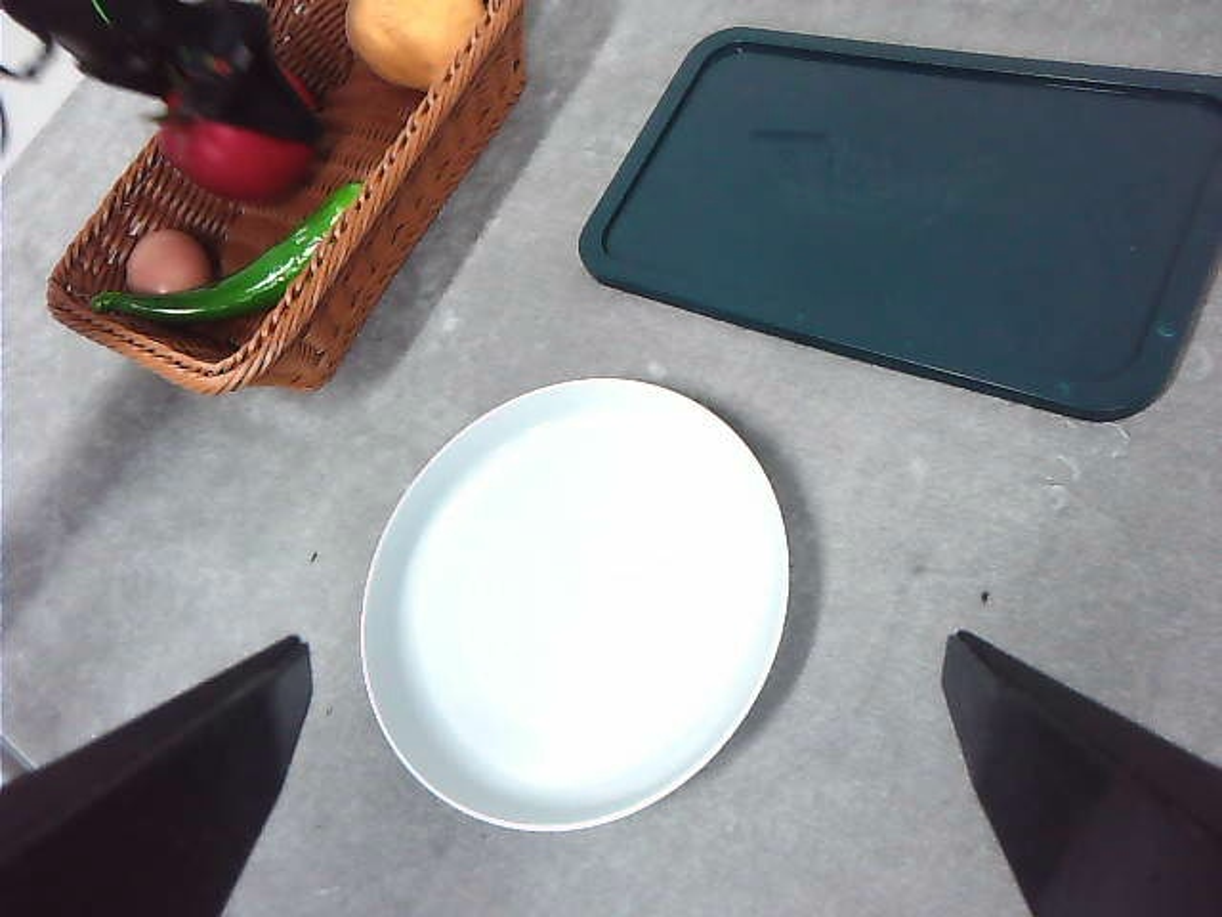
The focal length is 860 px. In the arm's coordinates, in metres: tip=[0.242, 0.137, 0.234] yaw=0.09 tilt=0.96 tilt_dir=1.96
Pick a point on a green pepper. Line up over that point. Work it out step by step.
Green pepper: pixel (237, 283)
Going straight down, the gripper lands at: (858, 836)
Offset right in the picture ≈ -0.277 m
Offset up in the picture ≈ 0.269 m
Picture right, in the arm's axes = (cos(yaw), sin(yaw)) = (cos(0.09), sin(0.09)) = (0.996, 0.090)
Picture up, in the arm's axes = (-sin(yaw), cos(yaw)) = (-0.090, 0.996)
Move = offset right × picture right + offset up × picture up = -0.277 × (0.996, 0.090) + 0.269 × (-0.090, 0.996) = (-0.300, 0.243) m
New position = tip + move = (0.242, 0.137) + (-0.300, 0.243) = (-0.058, 0.380) m
Length of the move = √((-0.300)² + 0.243²) = 0.386 m
Already lined up (within 0.02 m)? 0.386 ≥ 0.02, so no
